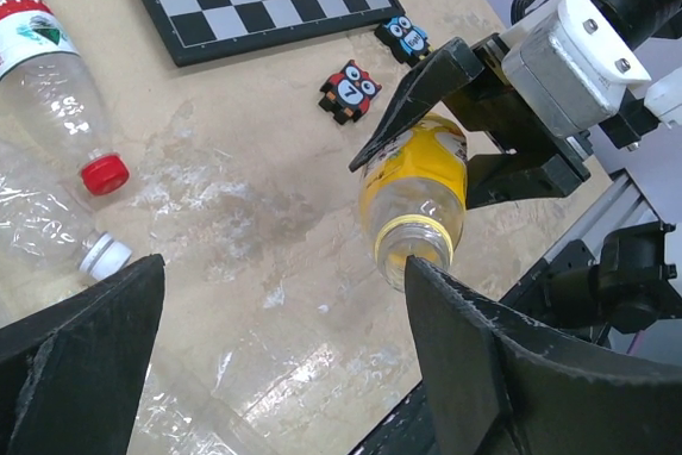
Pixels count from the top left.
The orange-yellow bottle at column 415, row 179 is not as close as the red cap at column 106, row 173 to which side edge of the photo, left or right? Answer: Left.
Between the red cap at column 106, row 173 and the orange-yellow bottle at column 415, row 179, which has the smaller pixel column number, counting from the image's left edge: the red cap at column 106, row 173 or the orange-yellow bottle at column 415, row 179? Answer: The red cap.
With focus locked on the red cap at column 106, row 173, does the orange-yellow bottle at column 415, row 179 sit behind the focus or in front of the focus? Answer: In front of the focus.
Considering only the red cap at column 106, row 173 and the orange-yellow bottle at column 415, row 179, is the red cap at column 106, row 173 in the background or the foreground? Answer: The background.
